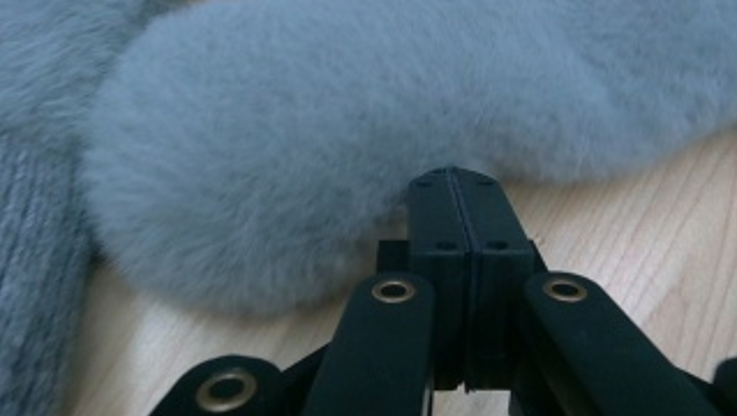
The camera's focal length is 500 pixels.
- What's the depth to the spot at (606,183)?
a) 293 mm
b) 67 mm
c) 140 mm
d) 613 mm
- c
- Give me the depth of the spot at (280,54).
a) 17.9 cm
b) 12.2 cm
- b
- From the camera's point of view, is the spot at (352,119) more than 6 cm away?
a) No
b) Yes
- b
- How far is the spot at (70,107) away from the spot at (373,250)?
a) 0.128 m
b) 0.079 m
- b
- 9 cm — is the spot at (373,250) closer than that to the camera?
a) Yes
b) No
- b
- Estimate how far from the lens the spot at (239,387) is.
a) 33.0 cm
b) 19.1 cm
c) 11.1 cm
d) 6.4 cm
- d
